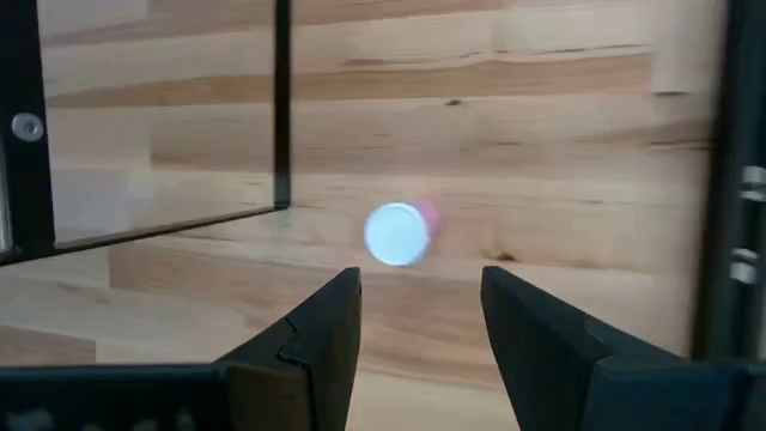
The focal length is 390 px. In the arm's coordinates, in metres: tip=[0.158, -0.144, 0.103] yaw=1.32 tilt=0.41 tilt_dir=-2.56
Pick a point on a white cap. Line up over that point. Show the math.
White cap: pixel (397, 238)
Where the gripper would land: (474, 231)
Error right in the picture ≈ -0.026 m
Error up in the picture ≈ 0.004 m
Picture right, in the arm's axes = (cos(yaw), sin(yaw)) = (cos(1.32), sin(1.32)) = (0.248, 0.969)
Picture up, in the arm's axes = (-sin(yaw), cos(yaw)) = (-0.969, 0.248)
Move = error right × picture right + error up × picture up = -0.026 × (0.248, 0.969) + 0.004 × (-0.969, 0.248) = (-0.010, -0.024) m
Target = tip + move = (0.158, -0.144) + (-0.010, -0.024) = (0.148, -0.168) m
Length of the move = √((-0.010)² + (-0.024)²) = 0.026 m
Lined up to begin with (within 0.02 m)? 0.026 ≥ 0.02, so no
